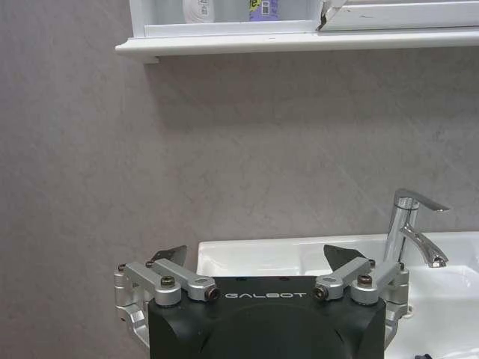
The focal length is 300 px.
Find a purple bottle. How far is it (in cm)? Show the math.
Position in the image: (263, 14)
Opposite edges: (249, 10), (277, 10)
Size in pixels = 277 − 249 = 28 px
True size ≈ 4.2 cm
Distance = focal length × true size / size in pixels = 300 × 4.2 / 28 = 45.0 cm
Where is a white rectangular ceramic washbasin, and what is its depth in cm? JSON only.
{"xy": [441, 329], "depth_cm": 55.0}
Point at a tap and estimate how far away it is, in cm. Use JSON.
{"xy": [408, 200], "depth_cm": 52.3}
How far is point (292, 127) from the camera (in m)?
0.575
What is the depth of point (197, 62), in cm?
53.8
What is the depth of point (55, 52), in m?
0.533
